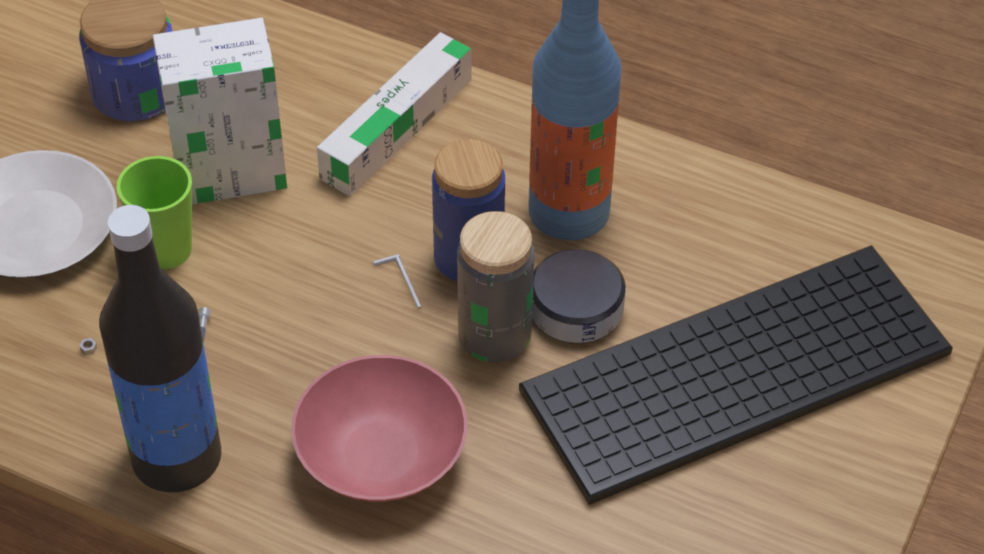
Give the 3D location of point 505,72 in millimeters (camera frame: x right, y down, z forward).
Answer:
(20, -301, 2970)

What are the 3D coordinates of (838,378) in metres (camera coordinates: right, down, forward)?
(0.297, 0.087, 1.734)

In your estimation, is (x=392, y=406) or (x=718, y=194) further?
(x=718, y=194)

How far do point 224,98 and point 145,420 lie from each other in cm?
32.9

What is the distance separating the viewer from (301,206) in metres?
1.876

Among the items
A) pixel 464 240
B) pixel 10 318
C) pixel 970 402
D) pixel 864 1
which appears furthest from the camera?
pixel 864 1

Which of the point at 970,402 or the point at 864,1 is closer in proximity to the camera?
the point at 970,402

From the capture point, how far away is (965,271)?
1832mm

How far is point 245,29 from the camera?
5.888 feet

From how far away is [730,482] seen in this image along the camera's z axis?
168.6 cm

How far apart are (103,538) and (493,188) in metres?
0.956

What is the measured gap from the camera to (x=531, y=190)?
6.041 ft

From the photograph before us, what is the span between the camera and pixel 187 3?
204.7cm

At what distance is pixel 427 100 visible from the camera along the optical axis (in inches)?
75.65

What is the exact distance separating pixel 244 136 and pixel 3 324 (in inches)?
10.67

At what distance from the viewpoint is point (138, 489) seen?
1.678 meters

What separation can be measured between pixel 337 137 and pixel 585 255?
0.861 ft
